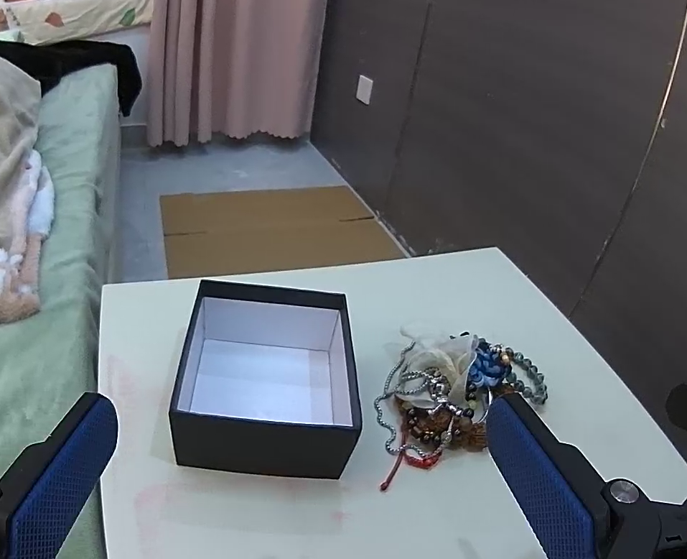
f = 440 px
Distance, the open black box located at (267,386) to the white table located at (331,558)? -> 133 mm.
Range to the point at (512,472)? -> 92 mm.
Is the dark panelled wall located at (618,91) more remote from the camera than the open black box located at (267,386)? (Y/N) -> Y.
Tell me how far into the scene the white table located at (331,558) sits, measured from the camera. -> 217 mm.
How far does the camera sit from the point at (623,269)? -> 680 mm.
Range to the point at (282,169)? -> 1649 mm.
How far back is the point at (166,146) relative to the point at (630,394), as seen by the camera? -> 1314 mm.
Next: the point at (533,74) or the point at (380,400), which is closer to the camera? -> The point at (380,400).
